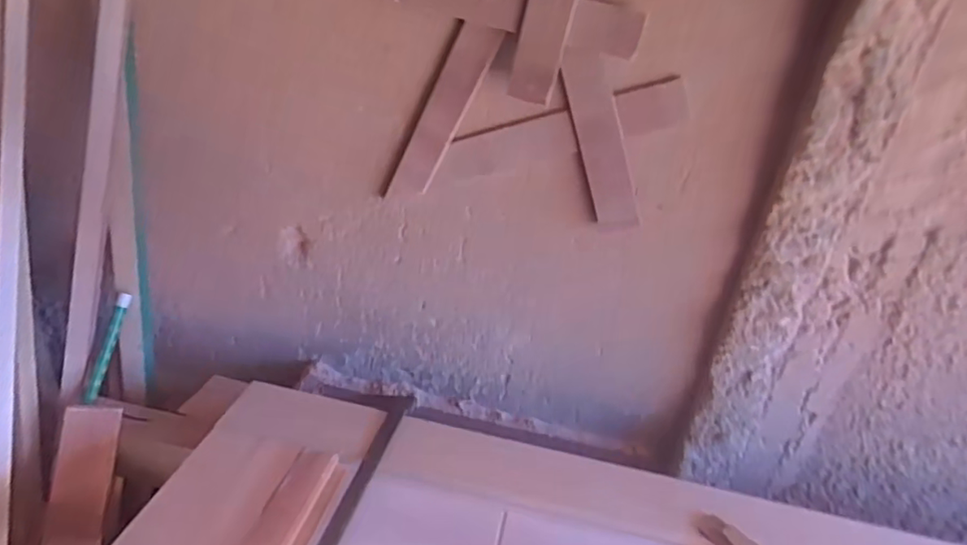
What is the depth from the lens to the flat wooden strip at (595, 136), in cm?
87.8
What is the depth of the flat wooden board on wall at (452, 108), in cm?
91.3
